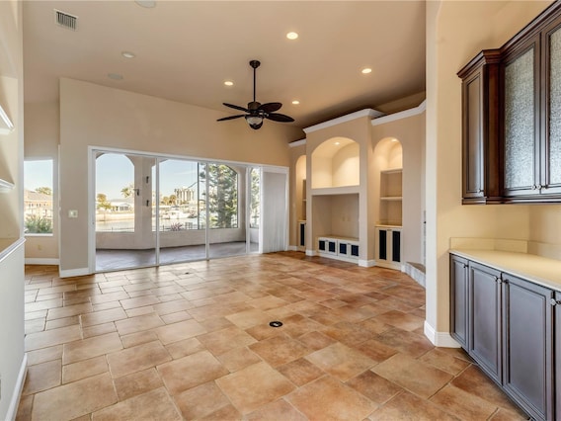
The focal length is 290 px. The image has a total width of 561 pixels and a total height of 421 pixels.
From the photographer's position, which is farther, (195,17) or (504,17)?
(195,17)

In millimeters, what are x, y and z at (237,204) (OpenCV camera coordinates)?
(-1212, -182, 8030)

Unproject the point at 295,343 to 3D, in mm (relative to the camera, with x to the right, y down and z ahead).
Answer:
(152, 1333, 2880)

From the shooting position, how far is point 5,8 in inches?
77.7

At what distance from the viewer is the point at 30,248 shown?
22.0ft

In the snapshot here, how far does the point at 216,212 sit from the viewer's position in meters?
7.49

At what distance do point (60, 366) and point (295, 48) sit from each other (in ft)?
15.9

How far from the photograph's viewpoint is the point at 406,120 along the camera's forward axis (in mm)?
5932

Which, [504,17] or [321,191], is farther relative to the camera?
[321,191]

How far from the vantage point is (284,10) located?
140 inches

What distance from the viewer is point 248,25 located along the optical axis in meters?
3.85

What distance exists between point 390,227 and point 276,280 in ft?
9.19

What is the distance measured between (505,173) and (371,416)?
221 cm

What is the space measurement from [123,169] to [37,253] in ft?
10.2

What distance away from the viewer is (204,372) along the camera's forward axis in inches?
93.8

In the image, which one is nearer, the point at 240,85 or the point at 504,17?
the point at 504,17

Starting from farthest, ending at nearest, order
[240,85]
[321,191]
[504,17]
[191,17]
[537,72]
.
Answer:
1. [321,191]
2. [240,85]
3. [191,17]
4. [504,17]
5. [537,72]

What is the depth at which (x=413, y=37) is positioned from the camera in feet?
13.7

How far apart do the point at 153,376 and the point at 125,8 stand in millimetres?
4076

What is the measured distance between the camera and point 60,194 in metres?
5.32

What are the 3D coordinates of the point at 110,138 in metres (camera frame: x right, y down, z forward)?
(-3.46, -1.45, 5.77)

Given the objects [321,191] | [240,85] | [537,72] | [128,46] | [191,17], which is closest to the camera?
[537,72]

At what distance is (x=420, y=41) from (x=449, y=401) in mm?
4545
